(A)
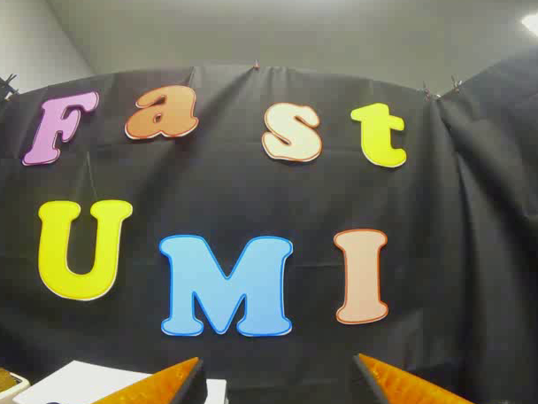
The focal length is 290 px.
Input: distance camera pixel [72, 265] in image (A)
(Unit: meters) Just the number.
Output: 0.591
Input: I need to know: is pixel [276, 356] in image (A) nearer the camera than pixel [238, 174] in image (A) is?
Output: yes
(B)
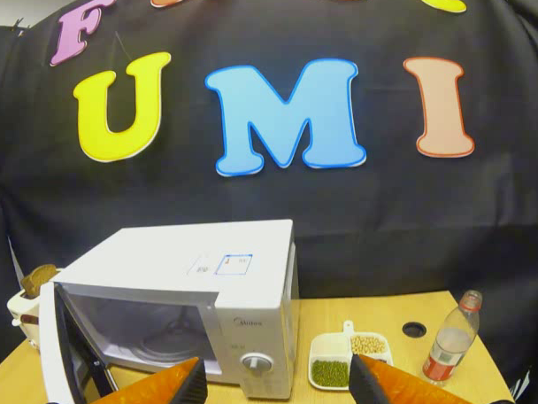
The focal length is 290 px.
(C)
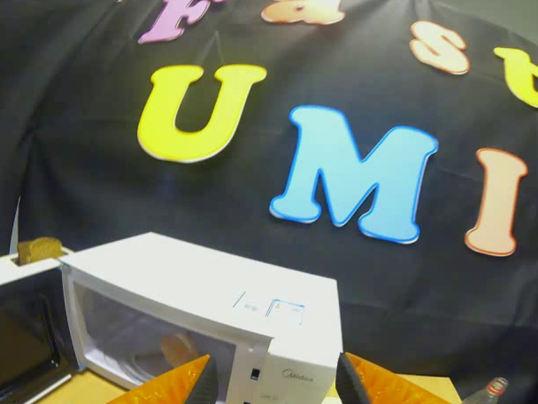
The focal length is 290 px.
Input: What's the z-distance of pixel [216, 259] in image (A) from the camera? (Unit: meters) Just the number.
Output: 0.654
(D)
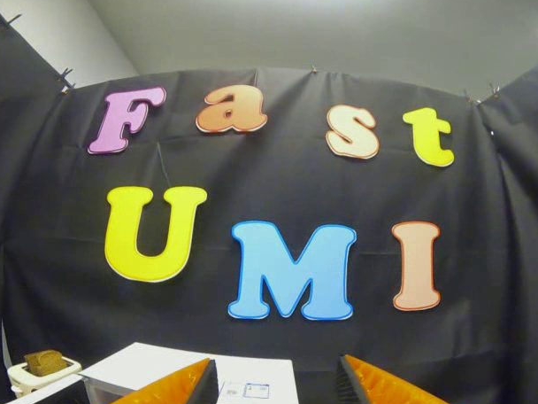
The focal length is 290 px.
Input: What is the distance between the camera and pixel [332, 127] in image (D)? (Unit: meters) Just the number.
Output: 0.846
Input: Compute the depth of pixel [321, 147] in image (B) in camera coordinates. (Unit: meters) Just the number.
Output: 0.569
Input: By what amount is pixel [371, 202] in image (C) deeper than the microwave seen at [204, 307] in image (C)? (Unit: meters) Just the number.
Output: 0.254
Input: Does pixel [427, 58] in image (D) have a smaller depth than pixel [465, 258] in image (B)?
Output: no
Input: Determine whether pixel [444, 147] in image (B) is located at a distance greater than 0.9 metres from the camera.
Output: no
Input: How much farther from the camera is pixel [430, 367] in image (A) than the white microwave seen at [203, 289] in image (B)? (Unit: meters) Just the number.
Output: 0.263
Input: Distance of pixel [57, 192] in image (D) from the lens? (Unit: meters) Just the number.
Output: 0.757
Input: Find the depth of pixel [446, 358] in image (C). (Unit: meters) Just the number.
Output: 0.479
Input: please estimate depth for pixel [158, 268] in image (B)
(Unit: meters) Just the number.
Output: 0.384
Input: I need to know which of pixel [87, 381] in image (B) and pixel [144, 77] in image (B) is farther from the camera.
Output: pixel [144, 77] in image (B)
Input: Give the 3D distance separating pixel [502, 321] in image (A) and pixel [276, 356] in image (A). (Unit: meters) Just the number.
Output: 0.621
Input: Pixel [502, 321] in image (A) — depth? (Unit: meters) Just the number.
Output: 0.483
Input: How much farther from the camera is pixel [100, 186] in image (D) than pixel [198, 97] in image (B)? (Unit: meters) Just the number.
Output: 0.183
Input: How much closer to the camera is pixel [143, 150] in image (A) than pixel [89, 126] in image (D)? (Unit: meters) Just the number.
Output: 0.123
